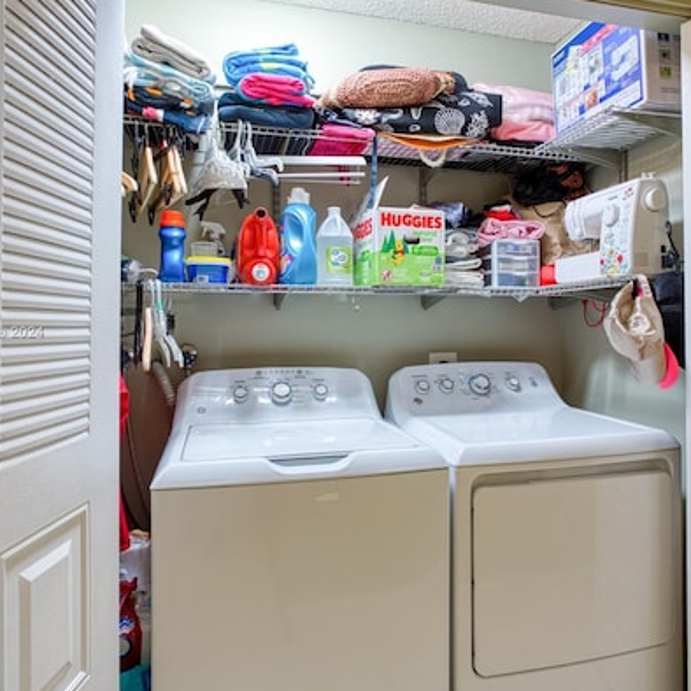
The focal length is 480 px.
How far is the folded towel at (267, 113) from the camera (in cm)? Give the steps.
Edges: (217, 105), (316, 119)
Physical size ≈ 34.4 cm
Apparent size = sqrt((316 - 217)^2 + (119 - 105)^2) = 100 px
Distance from the camera = focal length * physical size / apparent size = 480 * 34.4 / 100 = 165.1 cm
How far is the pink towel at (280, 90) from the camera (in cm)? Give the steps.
Edges: (237, 91), (313, 98)
Physical size ≈ 26.3 cm
Apparent size = sqrt((313 - 237)^2 + (98 - 91)^2) = 76 px
Distance from the camera = focal length * physical size / apparent size = 480 * 26.3 / 76 = 166.1 cm
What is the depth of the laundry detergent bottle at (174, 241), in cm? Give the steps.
Edges: (172, 209), (172, 283)
Physical size ≈ 25.4 cm
Apparent size = 283 - 209 = 74 px
Distance from the camera = focal length * physical size / apparent size = 480 * 25.4 / 74 = 164.8 cm
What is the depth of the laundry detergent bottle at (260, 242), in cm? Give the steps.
Edges: (259, 206), (256, 286)
Physical size ≈ 28.6 cm
Apparent size = sqrt((259 - 256)^2 + (286 - 206)^2) = 80 px
Distance from the camera = focal length * physical size / apparent size = 480 * 28.6 / 80 = 171.6 cm
